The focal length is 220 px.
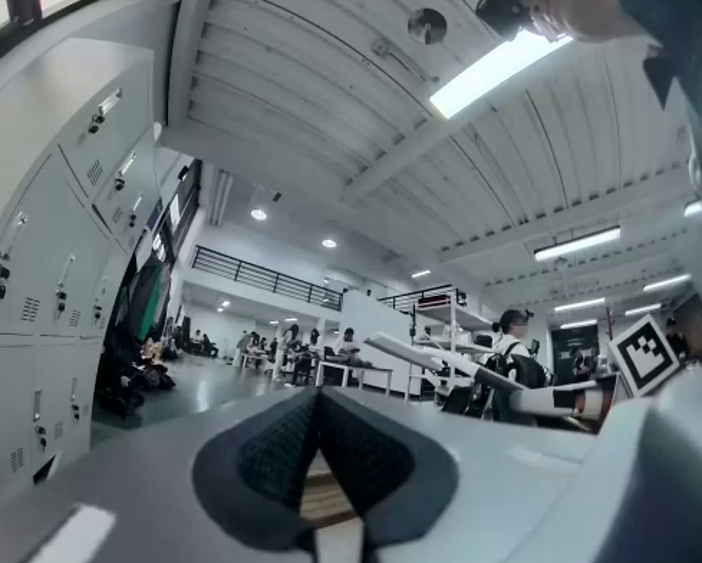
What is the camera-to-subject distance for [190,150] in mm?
1544

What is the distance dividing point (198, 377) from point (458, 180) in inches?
176.53

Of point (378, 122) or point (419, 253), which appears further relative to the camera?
point (419, 253)

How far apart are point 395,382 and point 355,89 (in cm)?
489.2

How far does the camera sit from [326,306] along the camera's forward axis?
16.892 feet

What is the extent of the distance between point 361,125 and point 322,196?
2.740ft

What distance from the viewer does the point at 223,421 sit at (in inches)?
2.30

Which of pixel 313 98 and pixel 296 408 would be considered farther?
pixel 313 98

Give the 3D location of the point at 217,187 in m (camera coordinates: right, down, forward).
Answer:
(-3.017, -2.209, 4.193)

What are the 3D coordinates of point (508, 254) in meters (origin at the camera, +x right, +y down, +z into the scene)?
(2.642, -0.439, 3.284)

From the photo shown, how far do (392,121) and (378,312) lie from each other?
12.705ft

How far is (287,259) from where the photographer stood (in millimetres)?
5158

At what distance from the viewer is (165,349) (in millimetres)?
3580

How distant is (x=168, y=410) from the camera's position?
1.324 metres

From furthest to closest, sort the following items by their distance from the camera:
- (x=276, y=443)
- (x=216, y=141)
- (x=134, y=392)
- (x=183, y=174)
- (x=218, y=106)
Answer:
(x=183, y=174) > (x=216, y=141) > (x=218, y=106) > (x=134, y=392) > (x=276, y=443)

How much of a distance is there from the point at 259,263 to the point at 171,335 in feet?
9.019

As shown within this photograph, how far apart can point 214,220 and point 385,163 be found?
4.977 meters

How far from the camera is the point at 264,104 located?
4.805ft

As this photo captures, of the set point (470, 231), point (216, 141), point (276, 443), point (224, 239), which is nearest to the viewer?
point (276, 443)

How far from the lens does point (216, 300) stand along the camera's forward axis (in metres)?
4.625

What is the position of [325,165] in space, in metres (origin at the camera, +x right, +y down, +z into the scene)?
(-0.257, -1.268, 2.199)

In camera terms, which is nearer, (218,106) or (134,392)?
(134,392)

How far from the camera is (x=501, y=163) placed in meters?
1.822
